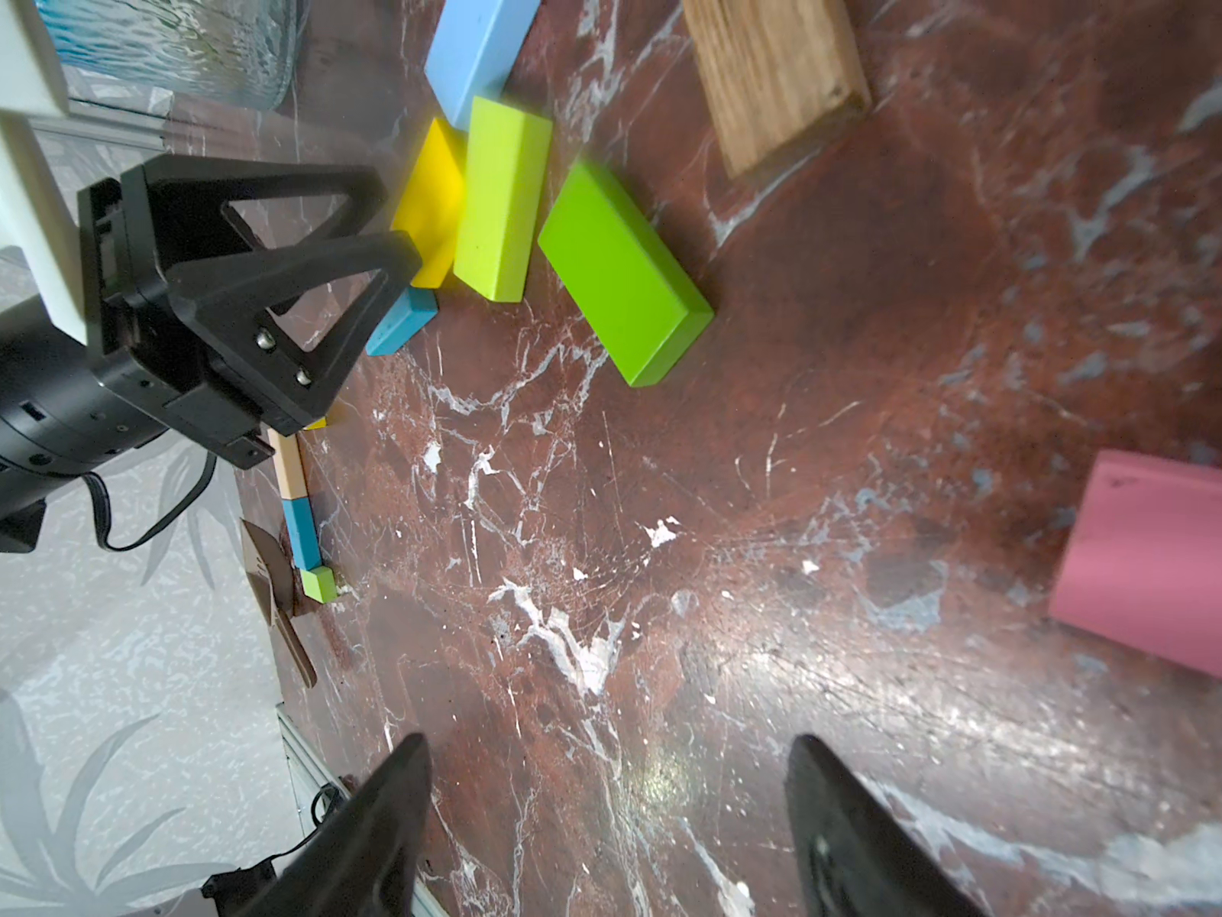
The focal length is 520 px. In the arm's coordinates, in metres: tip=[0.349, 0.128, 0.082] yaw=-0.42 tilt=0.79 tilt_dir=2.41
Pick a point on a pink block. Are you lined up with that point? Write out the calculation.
Pink block: pixel (1211, 562)
Going straight down, the gripper lands at: (794, 600)
Error right in the picture ≈ 0.072 m
Error up in the picture ≈ 0.038 m
Picture right, in the arm's axes = (cos(yaw), sin(yaw)) = (cos(-0.42), sin(-0.42)) = (0.913, -0.408)
Picture up, in the arm's axes = (-sin(yaw), cos(yaw)) = (0.408, 0.913)
Move = error right × picture right + error up × picture up = 0.072 × (0.913, -0.408) + 0.038 × (0.408, 0.913) = (0.081, 0.005) m
Target = tip + move = (0.349, 0.128) + (0.081, 0.005) = (0.430, 0.133) m
Distance to move = √(0.081² + 0.005²) = 0.081 m
Lined up (within 0.02 m)? 0.081 ≥ 0.02, so no
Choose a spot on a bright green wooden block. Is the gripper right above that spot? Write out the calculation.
Bright green wooden block: pixel (635, 294)
Going straight down, the gripper lands at: (794, 600)
Error right in the picture ≈ -0.048 m
Error up in the picture ≈ 0.080 m
Picture right, in the arm's axes = (cos(yaw), sin(yaw)) = (cos(-0.42), sin(-0.42)) = (0.913, -0.408)
Picture up, in the arm's axes = (-sin(yaw), cos(yaw)) = (0.408, 0.913)
Move = error right × picture right + error up × picture up = -0.048 × (0.913, -0.408) + 0.080 × (0.408, 0.913) = (-0.011, 0.093) m
Target = tip + move = (0.349, 0.128) + (-0.011, 0.093) = (0.338, 0.221) m
Distance to move = √((-0.011)² + 0.093²) = 0.094 m
Lined up (within 0.02 m)? 0.094 ≥ 0.02, so no
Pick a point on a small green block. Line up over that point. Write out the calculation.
Small green block: pixel (320, 590)
Going straight down, the gripper lands at: (794, 600)
Error right in the picture ≈ -0.400 m
Error up in the picture ≈ -0.137 m
Picture right, in the arm's axes = (cos(yaw), sin(yaw)) = (cos(-0.42), sin(-0.42)) = (0.913, -0.408)
Picture up, in the arm's axes = (-sin(yaw), cos(yaw)) = (0.408, 0.913)
Move = error right × picture right + error up × picture up = -0.400 × (0.913, -0.408) + (-0.137) × (0.408, 0.913) = (-0.421, 0.038) m
Target = tip + move = (0.349, 0.128) + (-0.421, 0.038) = (-0.072, 0.166) m
Distance to move = √((-0.421)² + 0.038²) = 0.423 m
Lined up already (within 0.02 m)? 0.423 ≥ 0.02, so no
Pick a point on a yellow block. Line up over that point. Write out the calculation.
Yellow block: pixel (432, 202)
Going straight down, the gripper lands at: (794, 600)
Error right in the picture ≈ -0.159 m
Error up in the picture ≈ 0.117 m
Picture right, in the arm's axes = (cos(yaw), sin(yaw)) = (cos(-0.42), sin(-0.42)) = (0.913, -0.408)
Picture up, in the arm's axes = (-sin(yaw), cos(yaw)) = (0.408, 0.913)
Move = error right × picture right + error up × picture up = -0.159 × (0.913, -0.408) + 0.117 × (0.408, 0.913) = (-0.097, 0.172) m
Target = tip + move = (0.349, 0.128) + (-0.097, 0.172) = (0.252, 0.300) m
Distance to move = √((-0.097)² + 0.172²) = 0.197 m
Lined up already (within 0.02 m)? 0.197 ≥ 0.02, so no
